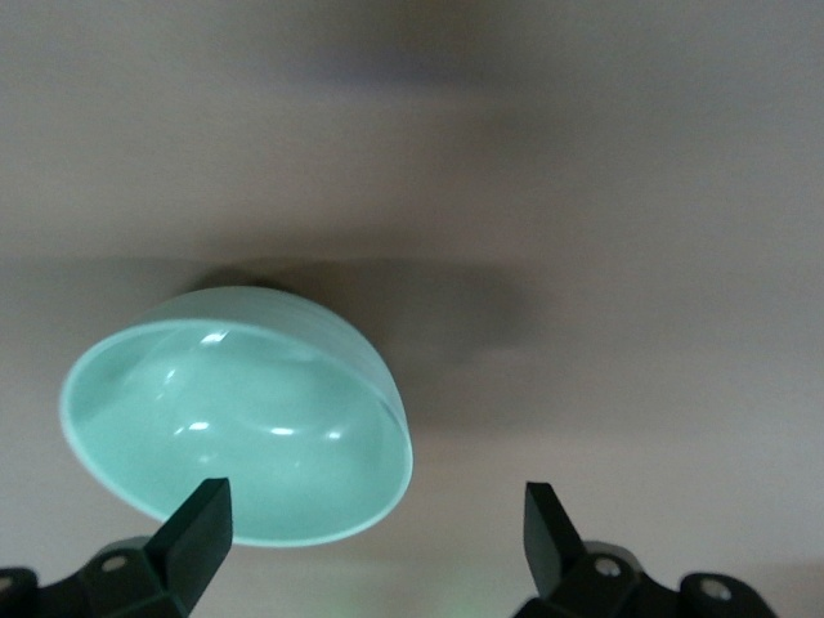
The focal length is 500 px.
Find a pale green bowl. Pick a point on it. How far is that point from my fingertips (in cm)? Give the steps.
Where the fingertips would meet: pixel (382, 492), depth ≈ 16.4 cm
Pale green bowl: pixel (247, 385), depth ≈ 23.6 cm
Forward = object depth - fingertip depth = 23.6 - 16.4 = 7.2 cm
Right of the fingertips ≈ -6.9 cm
Down from the fingertips ≈ -2.4 cm
Total distance = √(forward² + right² + down²) = √(7.2² + (-6.9)² + (-2.4)²) = 10.3 cm
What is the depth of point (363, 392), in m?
0.230
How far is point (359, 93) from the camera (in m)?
0.165
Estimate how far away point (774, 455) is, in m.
0.268
